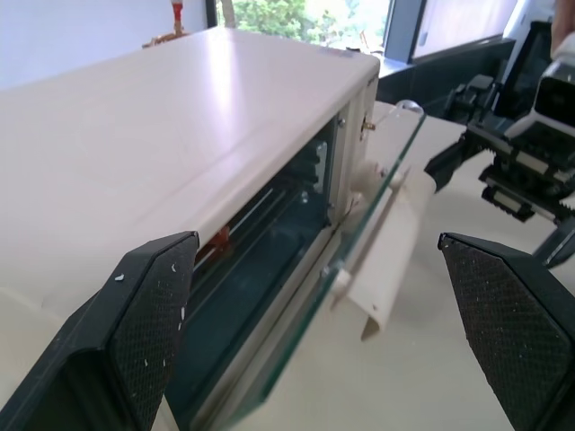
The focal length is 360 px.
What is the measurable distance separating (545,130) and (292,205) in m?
0.224

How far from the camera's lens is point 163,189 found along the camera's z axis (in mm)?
154

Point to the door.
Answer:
[359, 243]

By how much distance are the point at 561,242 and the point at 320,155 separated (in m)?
0.199

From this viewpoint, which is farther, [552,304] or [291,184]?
[291,184]

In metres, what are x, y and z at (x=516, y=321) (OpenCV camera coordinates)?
(0.046, 0.021, 0.070)

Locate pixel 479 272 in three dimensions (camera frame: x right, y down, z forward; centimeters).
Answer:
(4.6, 1.3, 8.5)

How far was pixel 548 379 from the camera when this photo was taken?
0.200 feet

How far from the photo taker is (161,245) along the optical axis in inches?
3.36

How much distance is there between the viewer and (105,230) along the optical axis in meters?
0.133

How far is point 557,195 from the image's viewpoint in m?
0.229

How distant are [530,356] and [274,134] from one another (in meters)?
0.157

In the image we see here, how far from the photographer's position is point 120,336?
0.061m

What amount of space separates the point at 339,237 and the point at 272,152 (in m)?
0.205

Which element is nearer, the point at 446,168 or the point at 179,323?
the point at 179,323

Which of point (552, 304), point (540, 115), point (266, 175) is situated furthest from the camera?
point (540, 115)

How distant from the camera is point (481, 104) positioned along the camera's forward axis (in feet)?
3.521

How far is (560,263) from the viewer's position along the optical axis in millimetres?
192
